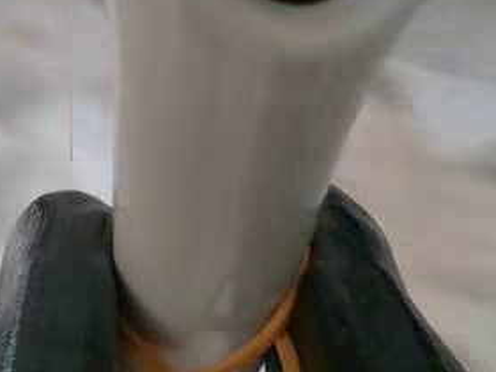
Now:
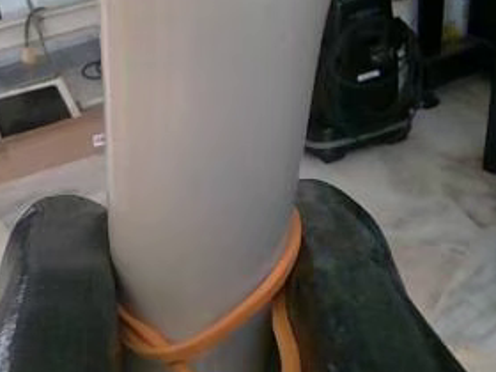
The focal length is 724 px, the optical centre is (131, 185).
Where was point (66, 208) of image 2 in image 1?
on the gripper
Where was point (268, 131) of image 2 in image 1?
moved
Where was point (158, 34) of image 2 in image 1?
moved
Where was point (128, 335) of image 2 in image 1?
on the gripper
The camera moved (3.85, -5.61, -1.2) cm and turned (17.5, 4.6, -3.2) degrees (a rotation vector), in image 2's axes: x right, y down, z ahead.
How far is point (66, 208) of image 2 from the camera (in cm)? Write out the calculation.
In image 1: it moves with the camera, so can't triangulate
Depth by eye ~ 8.7 cm
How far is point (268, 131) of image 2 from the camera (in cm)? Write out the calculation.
In image 1: it moved, so can't triangulate
Depth by eye ~ 6.8 cm
